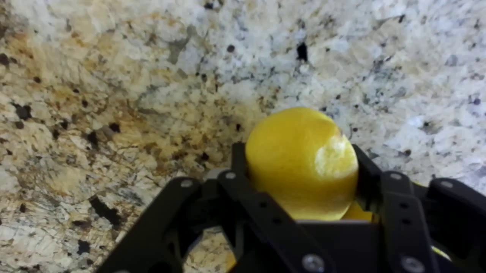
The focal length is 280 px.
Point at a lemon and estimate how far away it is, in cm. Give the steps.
Location: (301, 156)
Edge pixels: (256, 124), (352, 200)
Size in pixels = √((352 - 256)² + (200 - 124)²) = 122 px
Actual size ≈ 6.2 cm
Distance = focal length · actual size / size in pixels = 280 · 6.2 / 122 = 14.2 cm
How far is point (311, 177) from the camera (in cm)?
13.0
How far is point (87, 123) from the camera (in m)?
0.182
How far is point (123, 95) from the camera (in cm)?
17.4
